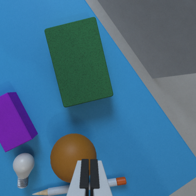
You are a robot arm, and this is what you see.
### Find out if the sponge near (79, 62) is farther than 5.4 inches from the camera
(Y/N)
Y

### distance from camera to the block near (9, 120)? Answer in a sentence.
In this image, the depth of the block near (9, 120) is roughly 7 inches.

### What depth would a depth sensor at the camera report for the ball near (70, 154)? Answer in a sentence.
The camera sees the ball near (70, 154) at a depth of 7 inches.

